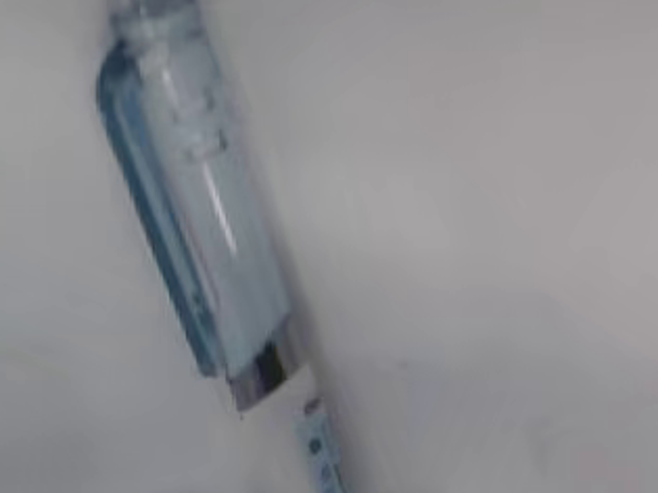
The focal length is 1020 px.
Operator: How far does pixel x=251, y=191 lie from the point of view of this shot?
Robot: ~5.4 inches
Operator: does pixel x=320, y=11 sit further than 6.9 inches away from the lens
Yes or no?
Robot: no
Operator: How far into the scene is pixel x=65, y=166, counting from the camera?
Robot: ~5.4 inches
Operator: Let me know the depth of pixel x=101, y=456.
Robot: ~5.8 inches
Operator: pixel x=61, y=59 further than 8 inches from cam
Yes or no?
Robot: no
Operator: At what distance from the camera does pixel x=266, y=122 appear?
Robot: ~5.5 inches
Operator: From the camera, how far is pixel x=596, y=343?
Robot: ~5.9 inches
